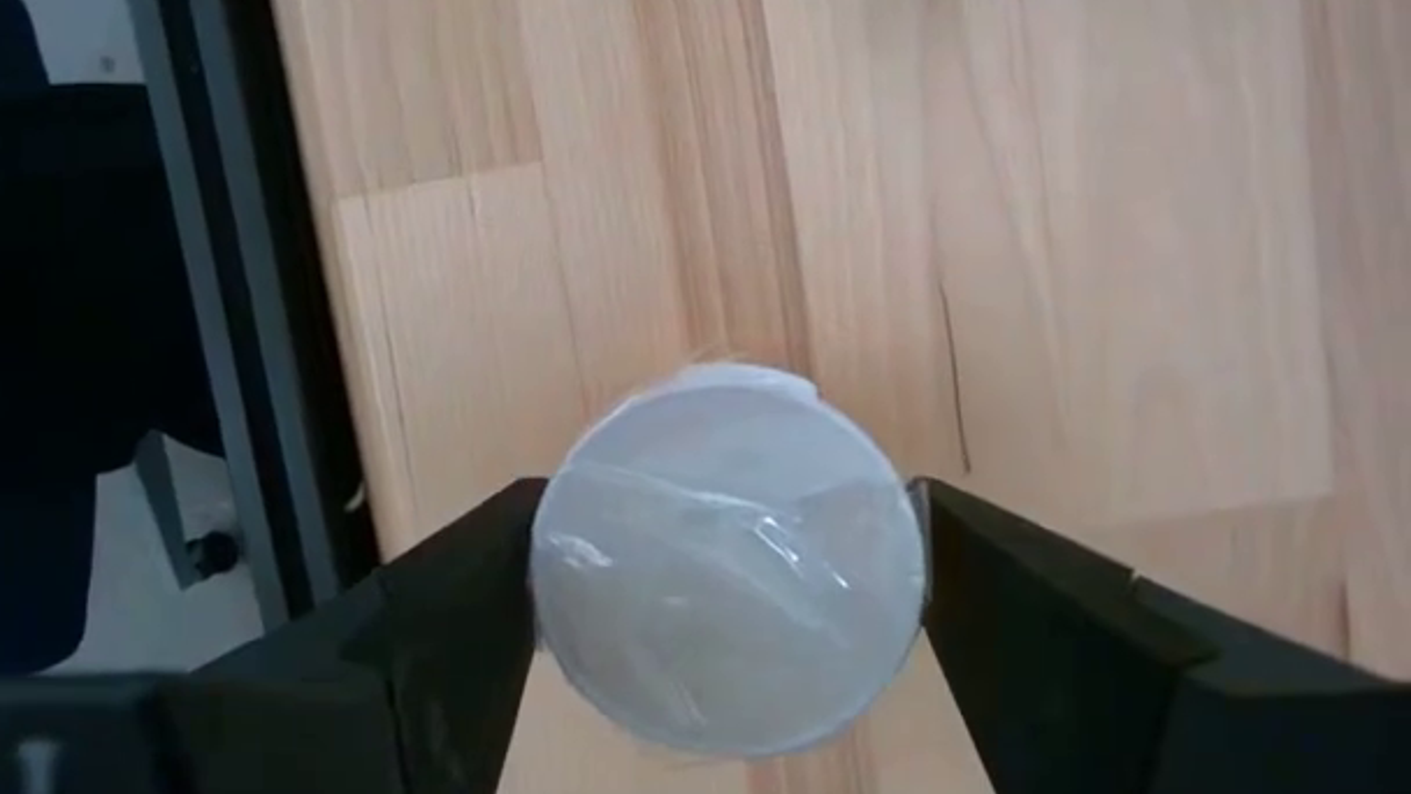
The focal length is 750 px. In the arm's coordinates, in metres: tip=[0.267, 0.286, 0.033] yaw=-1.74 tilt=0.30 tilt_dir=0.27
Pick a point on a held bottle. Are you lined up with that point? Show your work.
Held bottle: at (729, 565)
Spot straight below the gripper: (740, 518)
Offset right in the picture ≈ 0.000 m
Offset up in the picture ≈ 0.001 m
Picture right, in the arm's axes = (cos(yaw), sin(yaw)) = (cos(-1.74), sin(-1.74)) = (-0.168, -0.986)
Picture up, in the arm's axes = (-sin(yaw), cos(yaw)) = (0.986, -0.168)
Move = offset right × picture right + offset up × picture up = 0.000 × (-0.168, -0.986) + 0.001 × (0.986, -0.168) = (0.001, 0.000) m
Goal = tip + move = (0.267, 0.286) + (0.001, 0.000) = (0.268, 0.286) m
Distance to move = √(0.001² + 0.000²) = 0.001 m
Lined up (within 0.02 m)? 0.001 < 0.02, so yes
